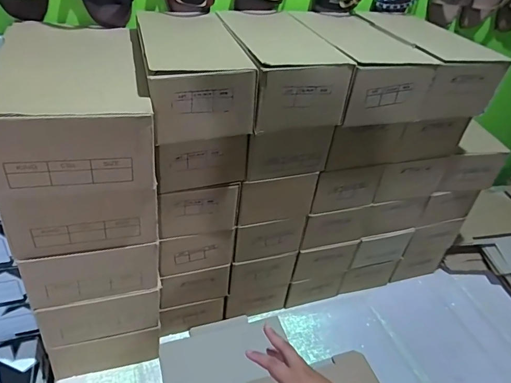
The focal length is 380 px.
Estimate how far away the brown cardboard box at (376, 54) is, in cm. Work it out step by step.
Opposite edges: (289, 13), (429, 87)
Actual span ~ 27.9 cm
Apparent span = sqrt((429 - 289)**2 + (87 - 13)**2) = 158 px
Distance = focal length * actual span / apparent span = 380 * 27.9 / 158 = 67.1 cm
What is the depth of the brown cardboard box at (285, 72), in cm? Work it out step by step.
Opposite edges: (218, 12), (340, 121)
Actual span ~ 26.5 cm
Apparent span = sqrt((340 - 218)**2 + (121 - 12)**2) = 164 px
Distance = focal length * actual span / apparent span = 380 * 26.5 / 164 = 61.4 cm
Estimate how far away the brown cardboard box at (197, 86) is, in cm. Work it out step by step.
Opposite edges: (197, 16), (197, 140)
Actual span ~ 19.2 cm
Apparent span = 140 - 16 = 124 px
Distance = focal length * actual span / apparent span = 380 * 19.2 / 124 = 58.8 cm
